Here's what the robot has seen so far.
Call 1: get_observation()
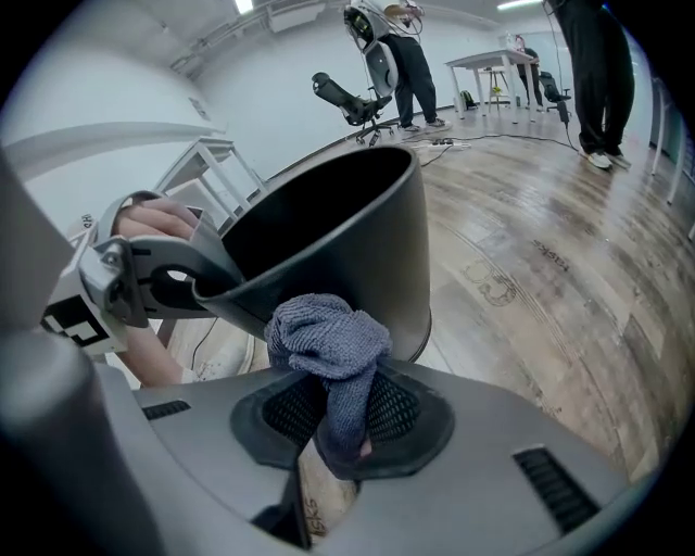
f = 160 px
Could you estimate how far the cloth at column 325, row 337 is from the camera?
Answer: Approximately 8.2 cm.
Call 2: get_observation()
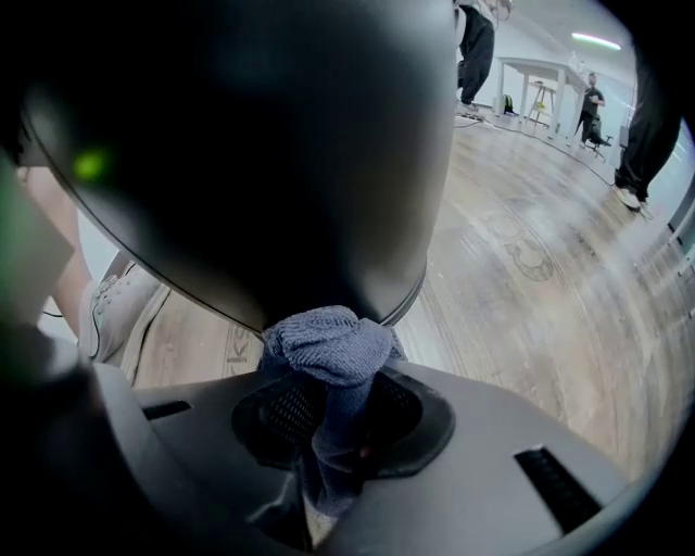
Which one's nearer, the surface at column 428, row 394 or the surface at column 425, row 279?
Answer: The surface at column 428, row 394.
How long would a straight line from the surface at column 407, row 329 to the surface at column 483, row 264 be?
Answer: Approximately 10.5 cm.
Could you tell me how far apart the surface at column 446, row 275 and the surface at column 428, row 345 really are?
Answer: Approximately 6.8 cm.
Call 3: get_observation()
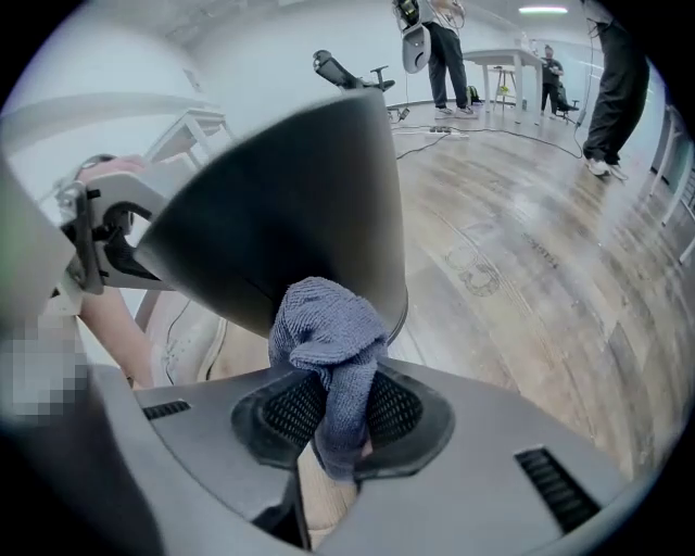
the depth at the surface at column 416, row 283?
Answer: Approximately 26.4 cm.
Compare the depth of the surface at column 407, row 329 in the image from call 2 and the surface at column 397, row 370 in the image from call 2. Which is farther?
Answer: The surface at column 407, row 329 in the image from call 2.
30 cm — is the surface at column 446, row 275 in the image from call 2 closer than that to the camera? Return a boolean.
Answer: True
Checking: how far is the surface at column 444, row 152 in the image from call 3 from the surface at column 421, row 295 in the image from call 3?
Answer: Approximately 70.5 cm.
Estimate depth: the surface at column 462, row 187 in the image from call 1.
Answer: Approximately 44.4 cm.
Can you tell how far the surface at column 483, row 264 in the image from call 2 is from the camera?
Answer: Approximately 13.4 cm.
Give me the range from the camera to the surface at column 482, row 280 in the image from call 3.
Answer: Approximately 22.4 cm.
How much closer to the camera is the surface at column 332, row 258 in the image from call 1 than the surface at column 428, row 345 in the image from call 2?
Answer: 2.9 cm.
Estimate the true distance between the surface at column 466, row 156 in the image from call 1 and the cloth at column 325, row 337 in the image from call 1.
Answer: Approximately 98.5 cm.
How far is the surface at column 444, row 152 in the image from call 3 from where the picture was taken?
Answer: Approximately 54.2 cm.
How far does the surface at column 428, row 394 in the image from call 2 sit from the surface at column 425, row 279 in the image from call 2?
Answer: Approximately 10.6 cm.
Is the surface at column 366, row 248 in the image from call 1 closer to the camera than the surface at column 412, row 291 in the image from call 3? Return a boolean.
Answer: True
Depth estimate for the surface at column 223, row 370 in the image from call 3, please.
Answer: Approximately 28.1 cm.
